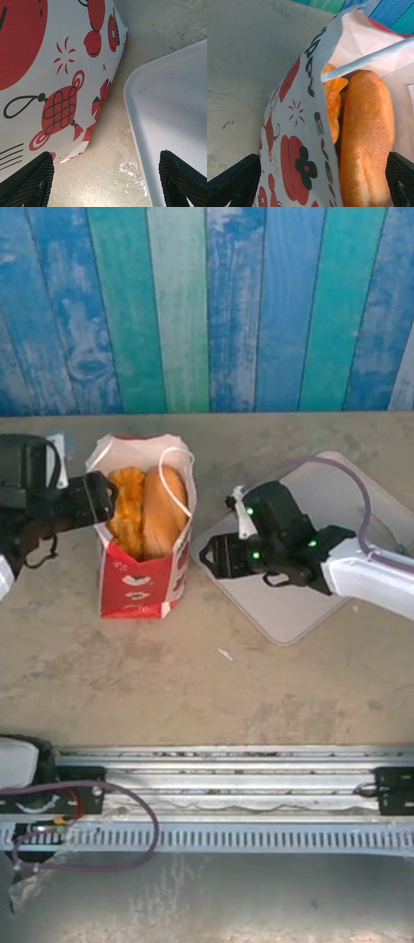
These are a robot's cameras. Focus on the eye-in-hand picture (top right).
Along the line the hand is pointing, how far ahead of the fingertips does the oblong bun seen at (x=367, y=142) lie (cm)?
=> 7.5
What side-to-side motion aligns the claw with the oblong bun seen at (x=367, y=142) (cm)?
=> right: 4.8
